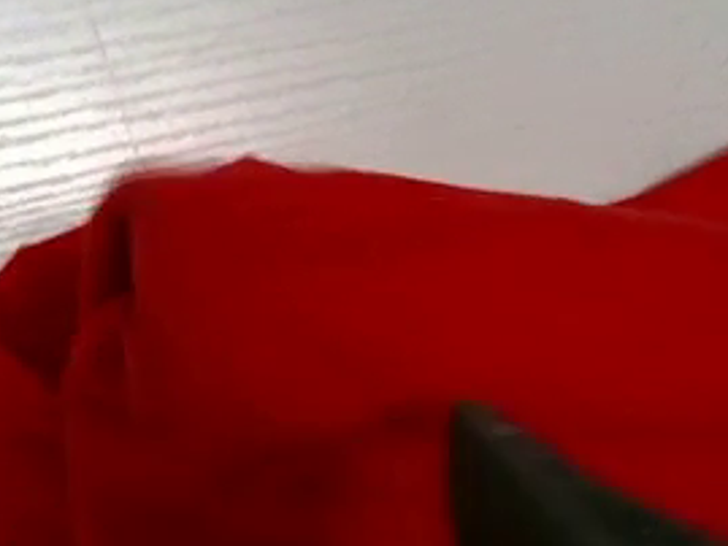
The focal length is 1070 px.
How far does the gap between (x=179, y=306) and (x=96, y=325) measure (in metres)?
0.02

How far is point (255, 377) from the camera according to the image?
0.19 meters

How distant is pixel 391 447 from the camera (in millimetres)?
201

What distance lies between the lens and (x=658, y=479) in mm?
233

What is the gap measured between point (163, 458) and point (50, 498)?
0.03 metres

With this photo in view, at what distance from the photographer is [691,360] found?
224 millimetres

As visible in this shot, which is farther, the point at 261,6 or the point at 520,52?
the point at 520,52

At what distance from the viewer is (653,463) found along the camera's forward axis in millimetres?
232

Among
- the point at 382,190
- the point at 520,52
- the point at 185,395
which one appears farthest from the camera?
the point at 520,52

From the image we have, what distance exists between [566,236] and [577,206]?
10mm

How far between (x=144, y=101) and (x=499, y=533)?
12.8cm

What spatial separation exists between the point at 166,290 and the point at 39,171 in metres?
0.04

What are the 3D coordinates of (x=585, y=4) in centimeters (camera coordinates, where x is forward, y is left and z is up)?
(25.2, -5.0, 6.1)

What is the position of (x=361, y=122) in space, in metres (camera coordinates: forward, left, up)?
(0.232, 0.001, 0.032)

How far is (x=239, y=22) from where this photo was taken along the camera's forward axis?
0.22 metres

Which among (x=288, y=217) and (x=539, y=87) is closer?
(x=288, y=217)

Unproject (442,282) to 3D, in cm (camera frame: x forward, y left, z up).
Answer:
(20.4, -1.4, -0.2)

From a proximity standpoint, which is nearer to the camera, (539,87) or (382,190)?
(382,190)

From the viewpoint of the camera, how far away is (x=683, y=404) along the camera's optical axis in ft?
0.74

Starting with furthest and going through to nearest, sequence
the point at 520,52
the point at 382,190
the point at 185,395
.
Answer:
the point at 520,52, the point at 382,190, the point at 185,395

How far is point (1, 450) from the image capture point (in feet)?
0.64

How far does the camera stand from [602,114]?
25.4 cm
